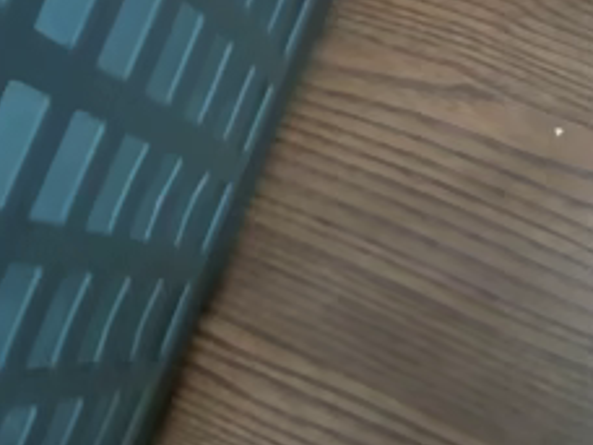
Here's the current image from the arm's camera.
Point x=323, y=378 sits 32.7 cm from the camera.
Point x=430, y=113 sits 32.8 cm from the camera.
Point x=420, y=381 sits 31.4 cm from the camera.
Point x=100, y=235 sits 23.3 cm from the camera.
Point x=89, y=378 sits 25.6 cm from the camera.
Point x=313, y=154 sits 34.2 cm from the camera.
